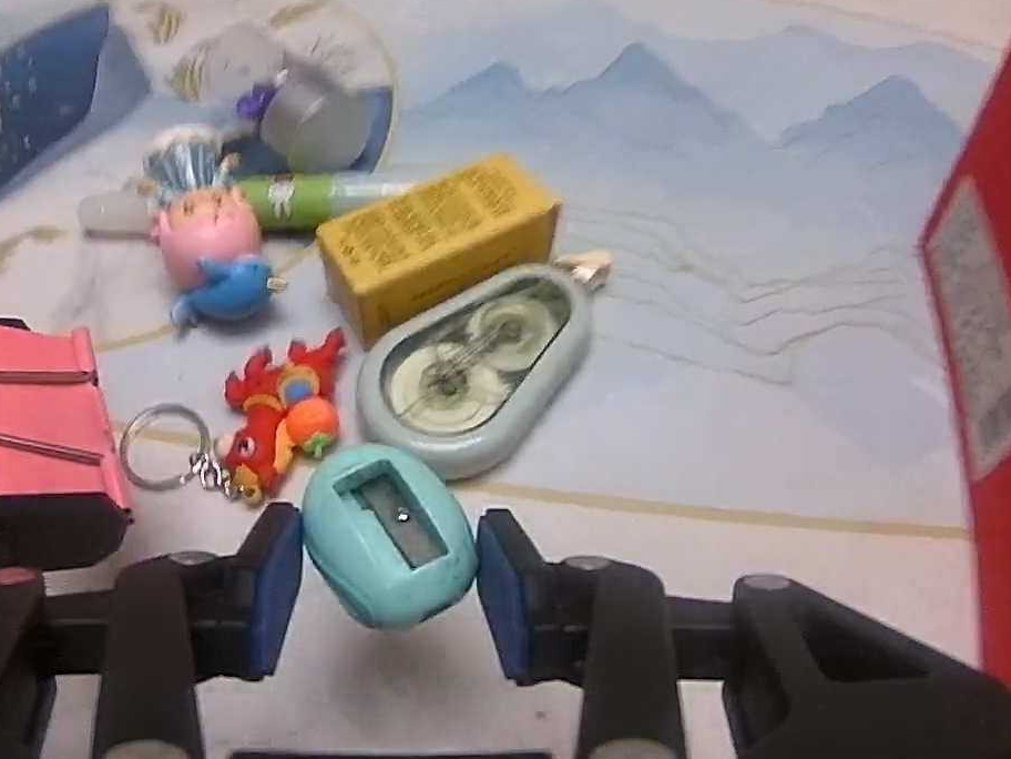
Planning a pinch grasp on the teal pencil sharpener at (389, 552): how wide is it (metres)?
0.027 metres
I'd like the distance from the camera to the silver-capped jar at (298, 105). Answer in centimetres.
28.8 centimetres
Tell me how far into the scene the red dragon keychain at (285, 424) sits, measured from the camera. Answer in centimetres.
24.4 centimetres
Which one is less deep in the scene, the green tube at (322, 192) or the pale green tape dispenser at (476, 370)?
The pale green tape dispenser
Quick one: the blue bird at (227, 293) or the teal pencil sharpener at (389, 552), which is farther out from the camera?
The blue bird
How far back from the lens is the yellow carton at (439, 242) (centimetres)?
25.3 centimetres
